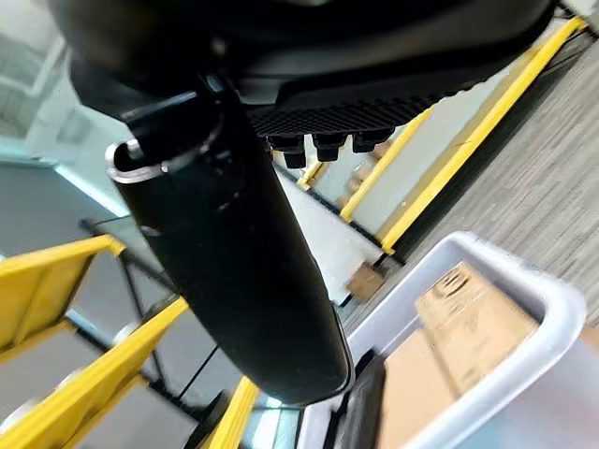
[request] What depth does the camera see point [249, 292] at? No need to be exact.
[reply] Around 6 centimeters.
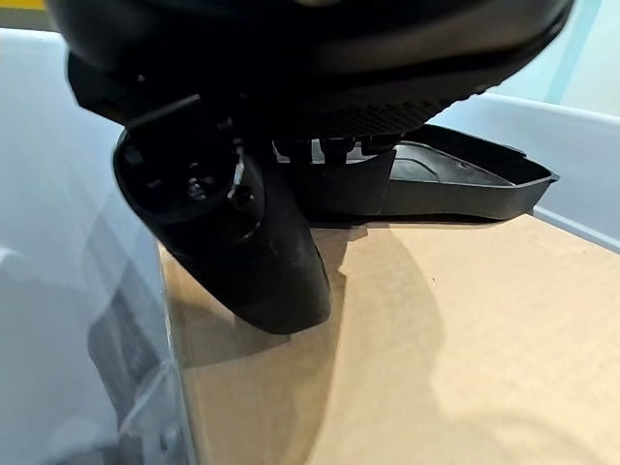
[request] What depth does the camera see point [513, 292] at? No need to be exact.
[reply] Around 11 centimeters.
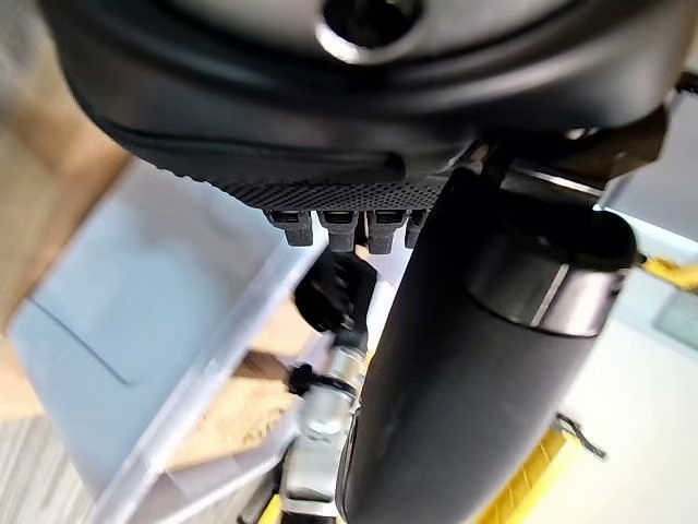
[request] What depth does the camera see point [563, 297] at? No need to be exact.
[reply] Around 5 centimeters.
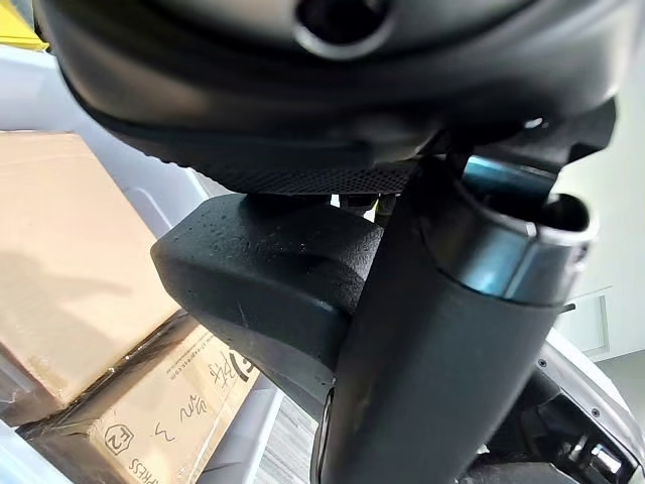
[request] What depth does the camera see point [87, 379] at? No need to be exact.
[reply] Around 33 centimeters.
